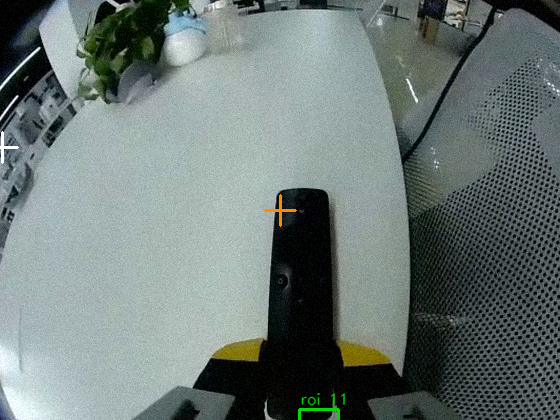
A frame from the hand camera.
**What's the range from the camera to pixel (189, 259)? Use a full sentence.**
From the viewpoint of this photo, pixel (189, 259) is 160 millimetres away.

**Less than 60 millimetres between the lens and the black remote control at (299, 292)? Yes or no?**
no

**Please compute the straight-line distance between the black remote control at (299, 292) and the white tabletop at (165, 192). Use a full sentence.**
The distance from the black remote control at (299, 292) to the white tabletop at (165, 192) is 169 millimetres.

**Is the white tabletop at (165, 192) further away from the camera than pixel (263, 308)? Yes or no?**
yes

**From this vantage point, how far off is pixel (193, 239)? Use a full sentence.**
Relative to the camera, pixel (193, 239) sits at a depth of 169 millimetres.

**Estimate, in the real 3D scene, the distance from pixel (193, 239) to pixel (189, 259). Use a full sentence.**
A straight line from pixel (193, 239) to pixel (189, 259) would be 17 millimetres long.

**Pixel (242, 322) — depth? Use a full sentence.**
Pixel (242, 322) lies at roughly 131 millimetres from the camera.

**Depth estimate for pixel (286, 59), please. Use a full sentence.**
The distance from the camera to pixel (286, 59) is 347 millimetres.

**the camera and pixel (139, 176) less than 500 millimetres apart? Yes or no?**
yes

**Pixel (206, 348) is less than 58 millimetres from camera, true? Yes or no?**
no

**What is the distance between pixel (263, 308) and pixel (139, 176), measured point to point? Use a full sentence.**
Taking depth into account, pixel (263, 308) and pixel (139, 176) are 210 millimetres apart.

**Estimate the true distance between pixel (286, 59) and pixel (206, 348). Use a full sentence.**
The 3D distance between pixel (286, 59) and pixel (206, 348) comes to 441 millimetres.

